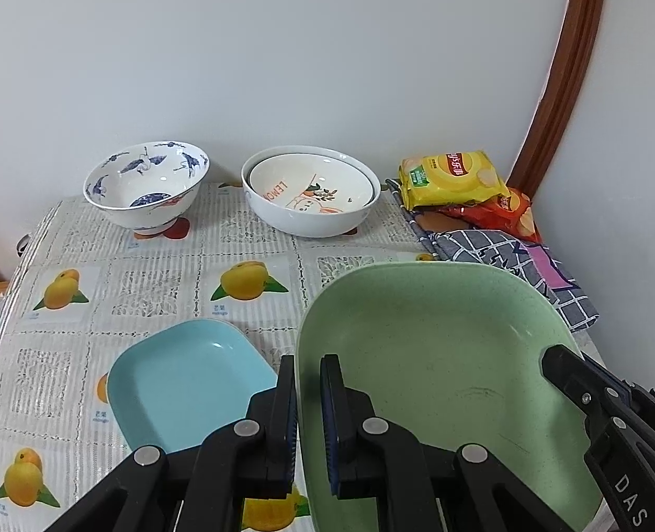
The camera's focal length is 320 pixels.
For the spot at (189, 266) versus the spot at (539, 322), closer to the camera is the spot at (539, 322).
Of the spot at (546, 144) and the spot at (528, 400), the camera is closer to the spot at (528, 400).
Between the spot at (356, 283) and the spot at (240, 45), the one that lies farther from the camera is the spot at (240, 45).
Measured from the camera, the spot at (319, 440) is 11.1 cm away.
